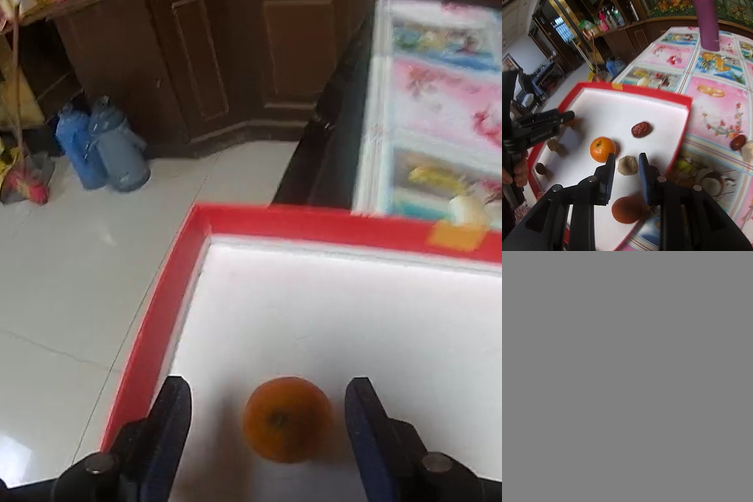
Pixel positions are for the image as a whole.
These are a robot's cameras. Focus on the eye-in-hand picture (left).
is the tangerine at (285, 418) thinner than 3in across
Yes.
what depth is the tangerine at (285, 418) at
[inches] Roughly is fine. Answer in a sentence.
Its depth is about 5in.
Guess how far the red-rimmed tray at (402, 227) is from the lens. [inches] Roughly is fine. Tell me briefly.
About 7in.
